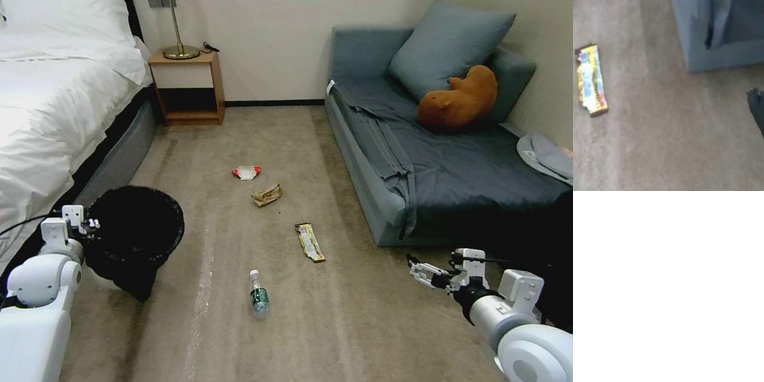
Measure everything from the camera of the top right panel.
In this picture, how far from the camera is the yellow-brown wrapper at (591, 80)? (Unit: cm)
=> 67.4 cm
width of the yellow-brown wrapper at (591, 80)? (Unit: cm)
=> 7.8 cm
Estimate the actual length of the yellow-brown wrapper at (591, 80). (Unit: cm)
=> 20.9 cm
